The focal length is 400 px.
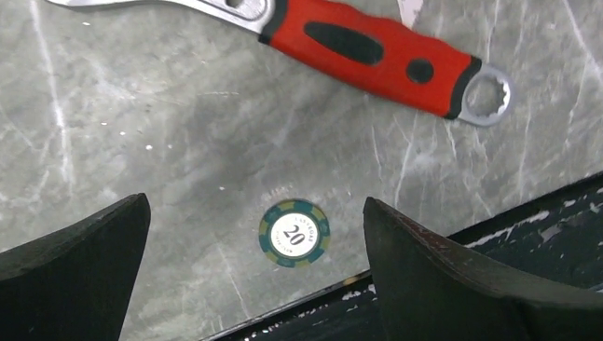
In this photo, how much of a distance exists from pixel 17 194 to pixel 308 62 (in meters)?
0.171

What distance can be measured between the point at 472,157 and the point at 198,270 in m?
0.167

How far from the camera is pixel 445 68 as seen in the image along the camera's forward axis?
202mm

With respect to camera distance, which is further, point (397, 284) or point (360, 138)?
point (360, 138)

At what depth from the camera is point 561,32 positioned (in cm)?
21.9

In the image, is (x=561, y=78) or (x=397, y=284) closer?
(x=397, y=284)

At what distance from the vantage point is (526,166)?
23.6cm

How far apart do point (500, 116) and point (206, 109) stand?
15.3 cm

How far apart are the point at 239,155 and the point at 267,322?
0.104 meters

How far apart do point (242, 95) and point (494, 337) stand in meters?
0.167

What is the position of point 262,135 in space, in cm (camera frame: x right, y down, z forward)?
(-2.1, -1.9, 21.4)

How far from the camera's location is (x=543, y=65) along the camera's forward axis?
0.223 meters

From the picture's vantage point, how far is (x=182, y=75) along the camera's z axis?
0.201 meters

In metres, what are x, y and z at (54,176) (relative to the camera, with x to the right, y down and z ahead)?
(-0.133, 0.003, 0.206)

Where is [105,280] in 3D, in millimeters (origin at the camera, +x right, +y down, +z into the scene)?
(-54, 30, 107)

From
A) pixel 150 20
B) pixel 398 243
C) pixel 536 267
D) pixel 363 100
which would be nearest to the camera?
pixel 398 243

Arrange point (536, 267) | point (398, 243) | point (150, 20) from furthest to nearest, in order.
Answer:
point (536, 267) > point (150, 20) > point (398, 243)

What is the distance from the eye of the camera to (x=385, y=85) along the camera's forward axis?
0.200 m

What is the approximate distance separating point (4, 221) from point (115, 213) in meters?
0.145

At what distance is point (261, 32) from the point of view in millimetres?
188

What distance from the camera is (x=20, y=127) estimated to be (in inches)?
7.77

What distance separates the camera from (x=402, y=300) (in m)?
0.109

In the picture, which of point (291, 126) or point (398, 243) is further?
point (291, 126)
